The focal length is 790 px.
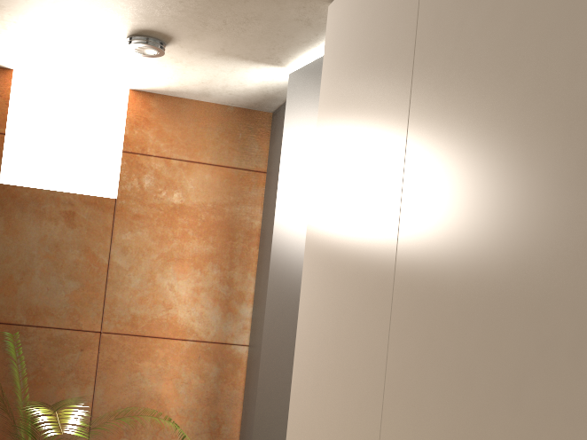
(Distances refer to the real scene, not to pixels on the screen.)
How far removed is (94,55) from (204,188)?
3.13 ft

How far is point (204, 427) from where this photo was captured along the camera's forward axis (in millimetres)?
4197

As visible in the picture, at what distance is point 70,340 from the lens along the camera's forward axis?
4.04 m

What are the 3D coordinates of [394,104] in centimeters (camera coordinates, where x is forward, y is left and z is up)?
(216, -27, 31)

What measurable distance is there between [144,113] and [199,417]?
1674 millimetres

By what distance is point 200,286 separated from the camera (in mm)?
4267

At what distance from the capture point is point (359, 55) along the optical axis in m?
2.49

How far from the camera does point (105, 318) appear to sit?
410cm

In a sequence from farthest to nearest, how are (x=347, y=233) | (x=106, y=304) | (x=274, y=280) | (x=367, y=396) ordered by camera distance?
(x=106, y=304) → (x=274, y=280) → (x=347, y=233) → (x=367, y=396)

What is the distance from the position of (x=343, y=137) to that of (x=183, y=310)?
2.01 meters

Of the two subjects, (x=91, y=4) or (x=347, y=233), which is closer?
(x=347, y=233)

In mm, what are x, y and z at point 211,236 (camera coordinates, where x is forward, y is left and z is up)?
(4308, 451, -91)

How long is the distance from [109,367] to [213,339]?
0.57m

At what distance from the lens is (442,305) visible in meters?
1.73

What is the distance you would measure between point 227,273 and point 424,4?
8.24 feet

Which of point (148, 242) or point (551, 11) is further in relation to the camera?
point (148, 242)

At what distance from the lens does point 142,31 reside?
3.36 m

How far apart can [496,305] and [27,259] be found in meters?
3.06

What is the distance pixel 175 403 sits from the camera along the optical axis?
417 centimetres

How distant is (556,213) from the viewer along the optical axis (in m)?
1.38

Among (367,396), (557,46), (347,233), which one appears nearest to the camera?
(557,46)

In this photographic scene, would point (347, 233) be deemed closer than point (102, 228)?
Yes

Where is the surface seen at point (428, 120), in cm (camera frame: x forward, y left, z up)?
(193, -33, 24)
